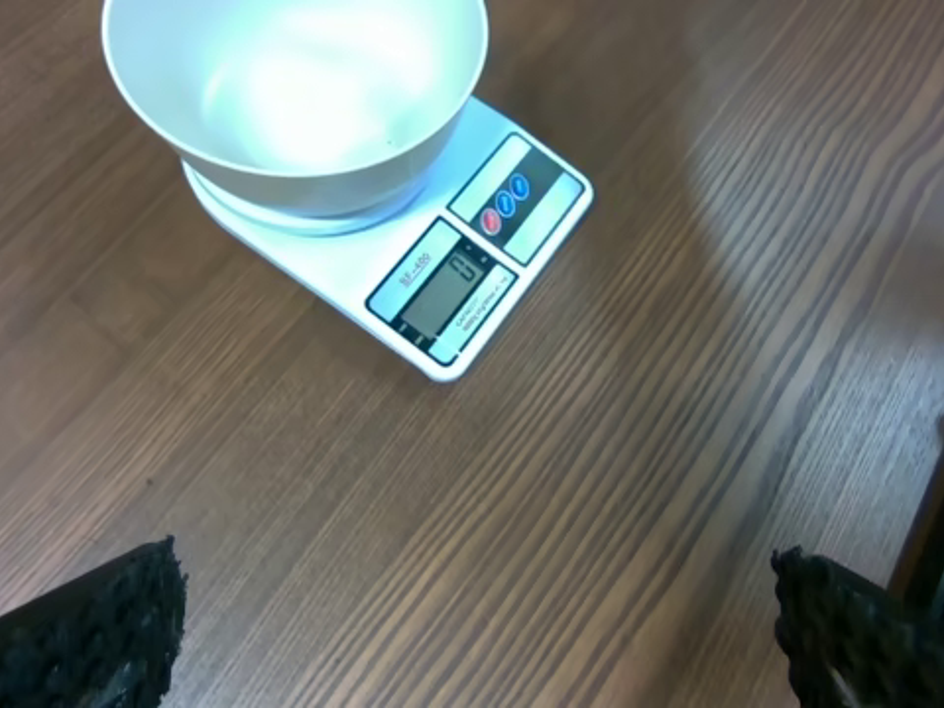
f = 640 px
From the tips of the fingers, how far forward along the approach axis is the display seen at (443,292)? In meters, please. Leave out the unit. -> 0.248
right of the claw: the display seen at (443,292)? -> no
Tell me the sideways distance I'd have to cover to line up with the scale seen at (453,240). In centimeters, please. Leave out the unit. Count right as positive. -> -2.1
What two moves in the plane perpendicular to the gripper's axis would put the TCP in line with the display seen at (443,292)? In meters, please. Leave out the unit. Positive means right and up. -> (-0.026, -0.047)
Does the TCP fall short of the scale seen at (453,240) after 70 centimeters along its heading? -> no
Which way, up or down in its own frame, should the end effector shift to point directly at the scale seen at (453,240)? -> down
